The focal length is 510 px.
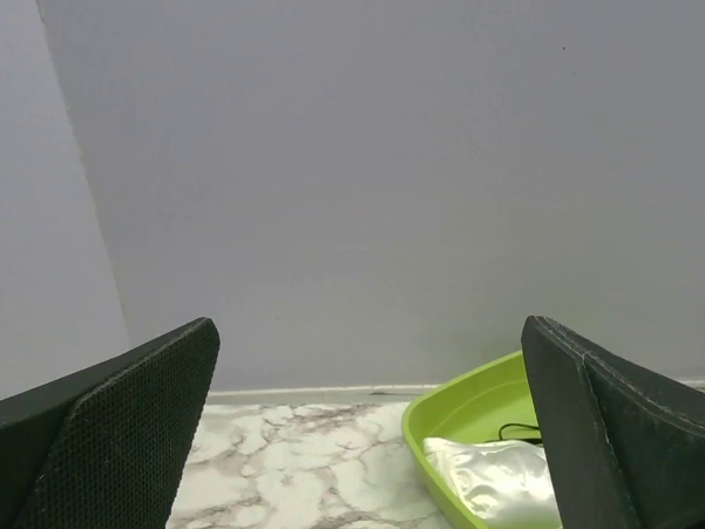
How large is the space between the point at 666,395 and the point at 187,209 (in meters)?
0.649

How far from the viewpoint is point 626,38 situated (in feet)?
1.852

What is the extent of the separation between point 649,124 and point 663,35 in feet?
0.340

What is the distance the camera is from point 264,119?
617 mm

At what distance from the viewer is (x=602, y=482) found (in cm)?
9.2

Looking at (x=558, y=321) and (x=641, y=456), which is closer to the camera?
(x=641, y=456)

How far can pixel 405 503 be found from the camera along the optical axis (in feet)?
1.960

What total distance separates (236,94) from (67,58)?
186 mm

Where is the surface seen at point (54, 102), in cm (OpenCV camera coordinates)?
(-32.8, -17.9, 58.7)

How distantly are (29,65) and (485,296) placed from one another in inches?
23.81

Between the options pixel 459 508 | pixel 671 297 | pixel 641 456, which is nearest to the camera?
pixel 641 456

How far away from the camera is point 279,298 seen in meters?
0.726

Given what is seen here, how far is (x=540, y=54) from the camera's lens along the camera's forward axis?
576 millimetres

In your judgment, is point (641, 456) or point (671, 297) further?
point (671, 297)

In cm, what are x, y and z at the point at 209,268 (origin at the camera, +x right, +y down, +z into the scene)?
(-19.1, 0.5, 70.6)

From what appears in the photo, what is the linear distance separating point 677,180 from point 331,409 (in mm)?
574

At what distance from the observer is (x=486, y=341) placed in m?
0.759

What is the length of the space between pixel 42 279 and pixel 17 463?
0.559 meters

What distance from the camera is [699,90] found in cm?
58.9

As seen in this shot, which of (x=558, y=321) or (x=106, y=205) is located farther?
(x=558, y=321)

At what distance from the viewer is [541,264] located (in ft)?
2.294

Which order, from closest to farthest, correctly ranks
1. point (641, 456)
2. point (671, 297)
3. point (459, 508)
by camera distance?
point (641, 456) → point (459, 508) → point (671, 297)

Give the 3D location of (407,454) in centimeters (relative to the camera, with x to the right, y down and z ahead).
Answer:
(7.4, 25.1, 66.5)
